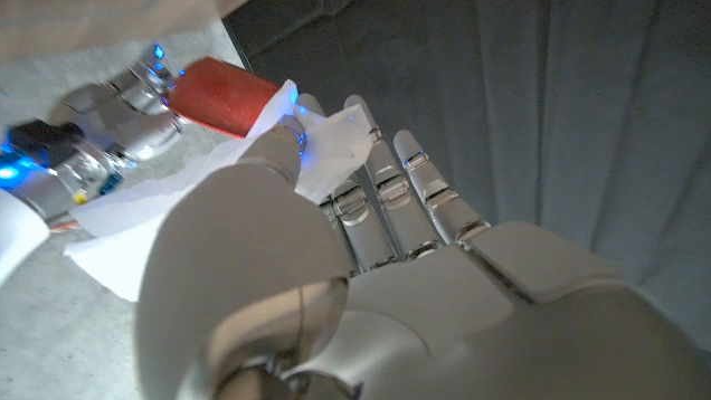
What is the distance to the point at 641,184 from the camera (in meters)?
0.43

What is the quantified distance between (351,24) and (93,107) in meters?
0.48

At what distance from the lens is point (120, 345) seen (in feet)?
2.18

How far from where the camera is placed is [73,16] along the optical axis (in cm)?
37.7

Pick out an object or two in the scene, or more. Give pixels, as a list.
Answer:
- red bowl (221, 98)
- towel (322, 150)

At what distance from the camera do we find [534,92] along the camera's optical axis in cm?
44.0

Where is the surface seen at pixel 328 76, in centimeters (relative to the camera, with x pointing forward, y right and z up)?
(66.2, -7.3, 29.8)

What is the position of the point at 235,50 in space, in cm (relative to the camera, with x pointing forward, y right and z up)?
(83.7, -40.3, 45.8)

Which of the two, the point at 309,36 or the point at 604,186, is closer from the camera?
the point at 604,186

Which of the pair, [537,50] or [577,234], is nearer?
[537,50]

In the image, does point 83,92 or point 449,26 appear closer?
point 83,92

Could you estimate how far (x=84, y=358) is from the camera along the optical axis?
61.0cm

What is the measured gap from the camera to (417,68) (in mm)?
527

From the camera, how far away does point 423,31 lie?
48.7 centimetres

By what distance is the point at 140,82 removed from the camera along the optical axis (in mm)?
311

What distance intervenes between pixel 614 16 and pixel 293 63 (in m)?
0.65

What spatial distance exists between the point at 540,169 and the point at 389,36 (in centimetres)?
38.8

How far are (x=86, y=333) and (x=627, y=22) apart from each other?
1207 millimetres
